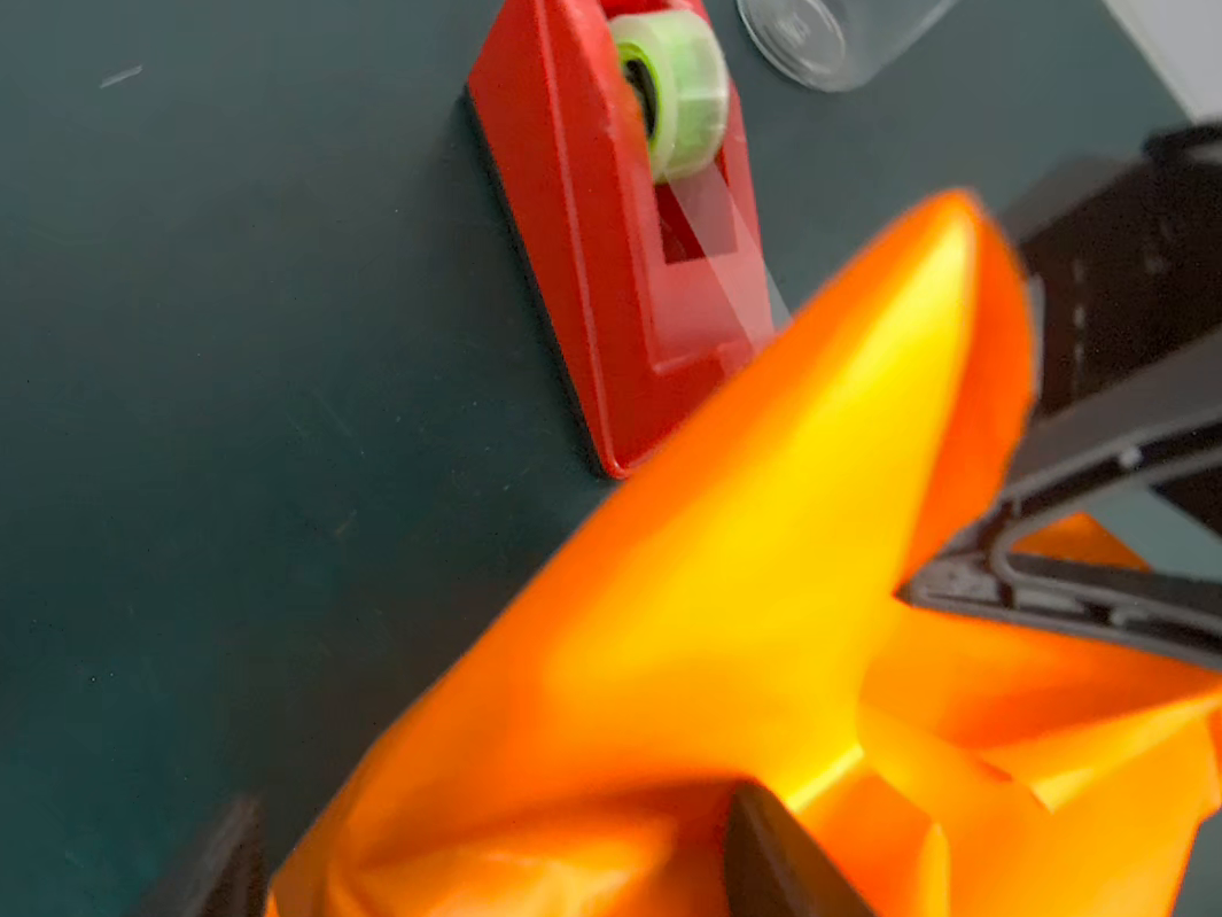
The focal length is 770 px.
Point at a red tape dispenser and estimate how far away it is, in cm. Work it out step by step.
Position in the image: (609, 118)
Edge pixels: (518, 231), (746, 150)
Size in the image = sqrt((746 - 518)^2 + (231 - 150)^2) = 242 px
Real size ≈ 7.7 cm
Depth = focal length * real size / size in the image = 770 * 7.7 / 242 = 24.5 cm
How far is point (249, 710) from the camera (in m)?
0.199
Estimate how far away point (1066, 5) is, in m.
0.500
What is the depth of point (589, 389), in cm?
25.1
